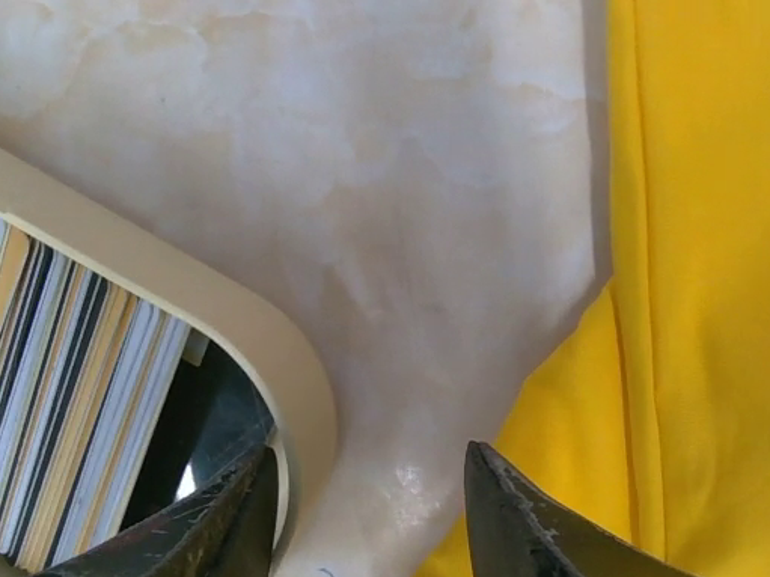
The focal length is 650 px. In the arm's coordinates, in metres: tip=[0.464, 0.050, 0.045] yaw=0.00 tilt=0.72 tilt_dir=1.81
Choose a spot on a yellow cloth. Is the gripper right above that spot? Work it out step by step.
Yellow cloth: pixel (767, 418)
Where the gripper would land: (392, 427)
Offset right in the picture: about 0.080 m
Offset up in the picture: about 0.014 m
Picture right, in the arm's axes = (cos(yaw), sin(yaw)) = (cos(0.00), sin(0.00)) = (1.000, 0.000)
Picture up, in the arm's axes = (-sin(yaw), cos(yaw)) = (0.000, 1.000)
Move = offset right * picture right + offset up * picture up = 0.080 * (1.000, 0.000) + 0.014 * (0.000, 1.000) = (0.080, 0.014) m
New position = tip + move = (0.464, 0.050) + (0.080, 0.014) = (0.544, 0.064) m
Distance to move = sqrt(0.080^2 + 0.014^2) = 0.081 m
Lined up (within 0.02 m)? 0.081 >= 0.02, so no
